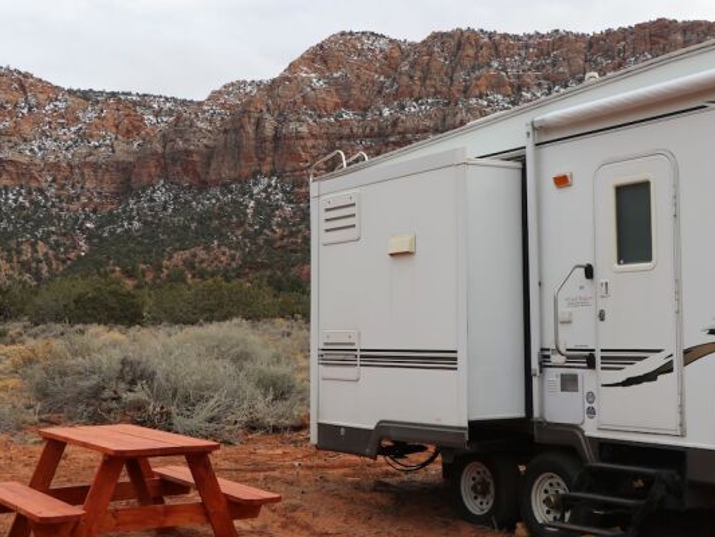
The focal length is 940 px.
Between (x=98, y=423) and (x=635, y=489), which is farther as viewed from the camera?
(x=98, y=423)

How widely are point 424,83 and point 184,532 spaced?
56.7m

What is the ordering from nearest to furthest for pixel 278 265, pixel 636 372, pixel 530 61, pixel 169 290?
pixel 636 372
pixel 169 290
pixel 278 265
pixel 530 61

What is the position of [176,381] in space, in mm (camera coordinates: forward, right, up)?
(12706, -2459, -1539)

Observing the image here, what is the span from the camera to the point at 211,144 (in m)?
64.9

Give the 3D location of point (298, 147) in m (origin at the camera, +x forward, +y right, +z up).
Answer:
(61.05, -3.85, 7.92)

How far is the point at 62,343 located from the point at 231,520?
11.4 m

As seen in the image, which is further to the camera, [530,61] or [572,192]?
[530,61]

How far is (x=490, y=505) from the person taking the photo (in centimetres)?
690

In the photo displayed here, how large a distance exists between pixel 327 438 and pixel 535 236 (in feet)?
8.66

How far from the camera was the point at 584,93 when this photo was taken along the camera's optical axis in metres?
6.35

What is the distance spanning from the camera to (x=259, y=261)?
160 ft

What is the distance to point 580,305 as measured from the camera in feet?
20.2

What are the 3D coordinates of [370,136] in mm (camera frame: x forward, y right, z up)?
(59596, 853, 8412)

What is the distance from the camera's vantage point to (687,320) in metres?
5.47

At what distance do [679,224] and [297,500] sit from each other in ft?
13.5

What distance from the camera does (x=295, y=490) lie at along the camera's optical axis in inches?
333

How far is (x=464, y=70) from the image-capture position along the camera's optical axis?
62.1 metres

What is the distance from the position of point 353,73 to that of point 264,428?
5734 cm

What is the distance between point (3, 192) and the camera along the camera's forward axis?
59.4 metres

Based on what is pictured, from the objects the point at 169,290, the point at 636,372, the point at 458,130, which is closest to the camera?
the point at 636,372

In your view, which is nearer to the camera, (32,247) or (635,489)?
(635,489)

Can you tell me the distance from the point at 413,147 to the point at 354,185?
0.60 metres
